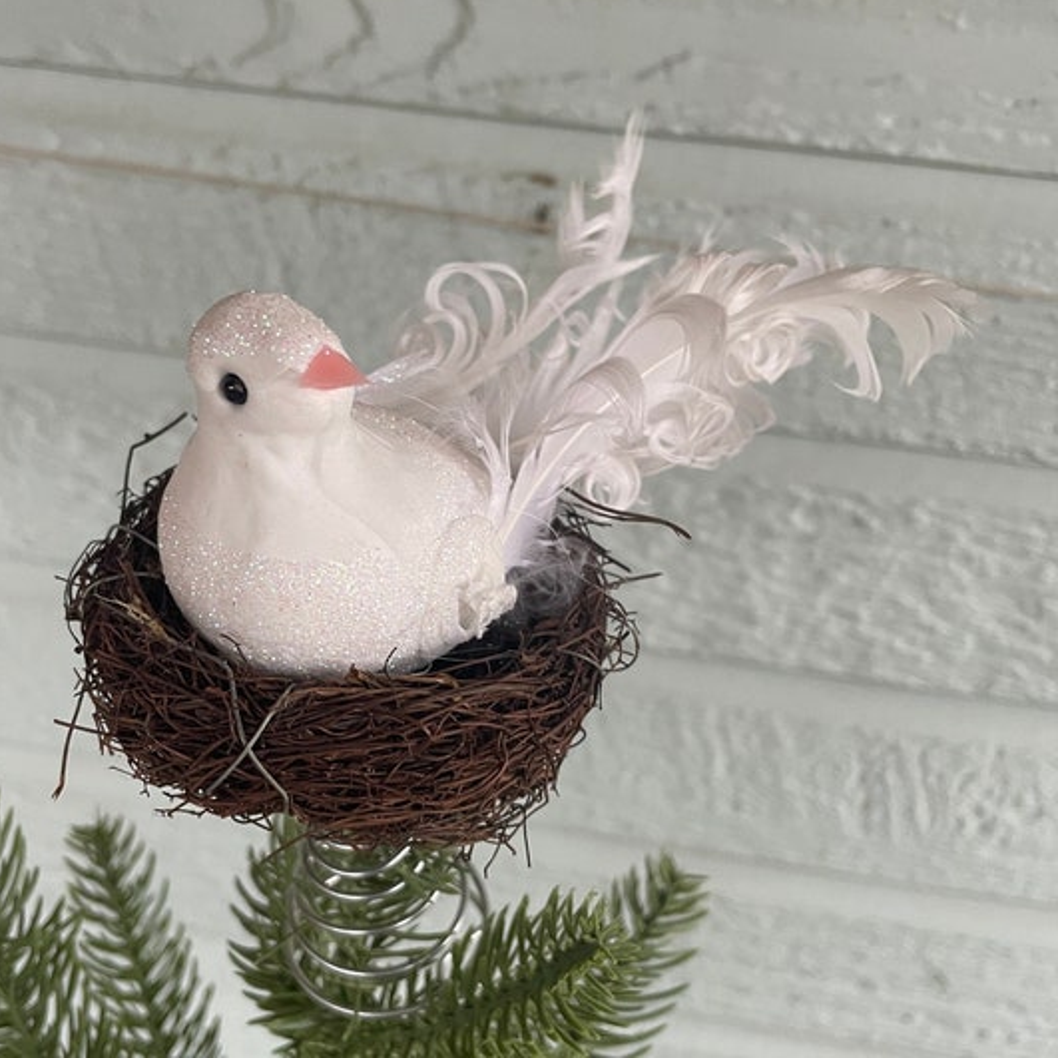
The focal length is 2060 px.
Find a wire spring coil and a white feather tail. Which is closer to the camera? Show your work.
Wire spring coil: at (377, 923), depth ≈ 37.7 cm
White feather tail: at (640, 355), depth ≈ 33.5 cm
Comparison: 33.5 < 37.7
Closer to the camera: white feather tail
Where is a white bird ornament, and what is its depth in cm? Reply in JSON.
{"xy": [481, 429], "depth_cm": 33.4}
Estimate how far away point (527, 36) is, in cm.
39.0
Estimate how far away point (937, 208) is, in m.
0.395
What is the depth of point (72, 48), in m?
0.402
